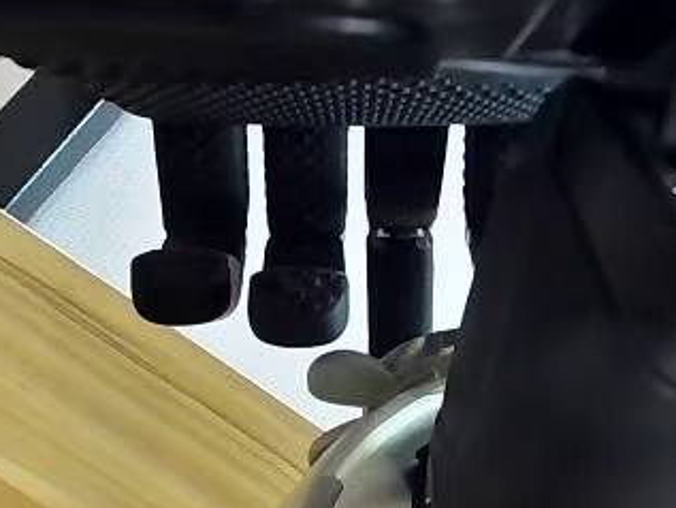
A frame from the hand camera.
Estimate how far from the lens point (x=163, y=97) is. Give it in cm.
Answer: Close to 7.3 cm.
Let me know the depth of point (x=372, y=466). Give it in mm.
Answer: About 99 mm from the camera.
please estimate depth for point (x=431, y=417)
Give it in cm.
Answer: Around 9.8 cm.
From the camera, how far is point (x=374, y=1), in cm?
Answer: Looks like 5.2 cm.
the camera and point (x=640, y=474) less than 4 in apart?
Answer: yes
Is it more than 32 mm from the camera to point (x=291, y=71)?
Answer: yes
